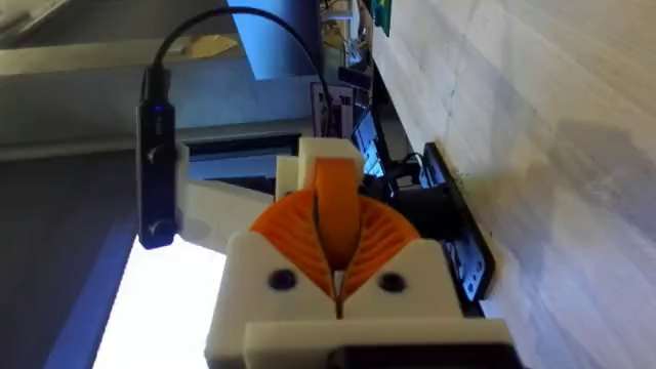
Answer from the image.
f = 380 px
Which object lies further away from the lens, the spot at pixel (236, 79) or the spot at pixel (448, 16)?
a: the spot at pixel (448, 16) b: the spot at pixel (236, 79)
b
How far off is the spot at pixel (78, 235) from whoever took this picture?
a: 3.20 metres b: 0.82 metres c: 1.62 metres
a
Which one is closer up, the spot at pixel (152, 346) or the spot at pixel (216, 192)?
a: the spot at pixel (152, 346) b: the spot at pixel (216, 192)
b
